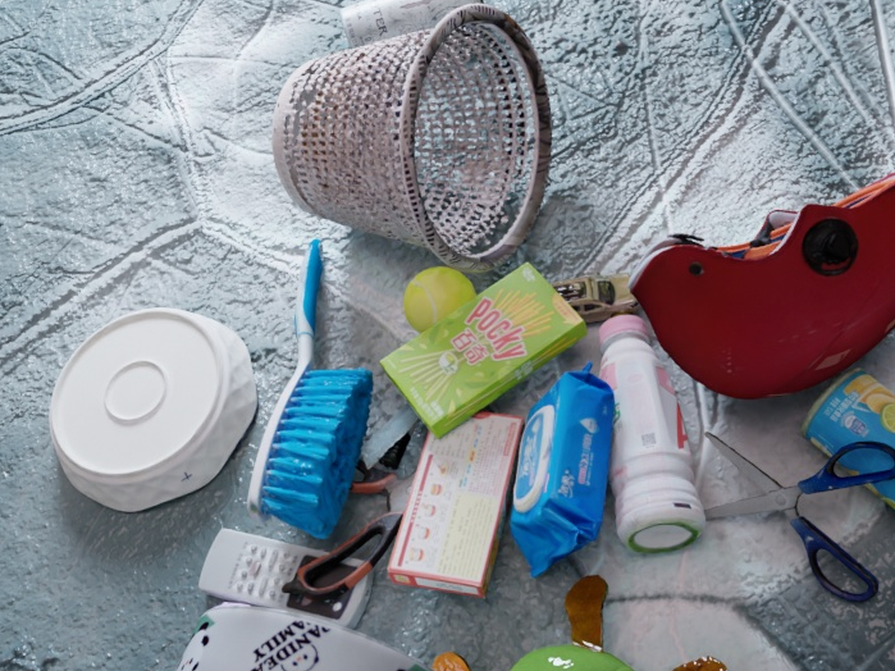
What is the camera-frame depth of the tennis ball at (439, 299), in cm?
104.0
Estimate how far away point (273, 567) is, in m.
0.971
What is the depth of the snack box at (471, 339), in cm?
98.5
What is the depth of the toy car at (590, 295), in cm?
102.2
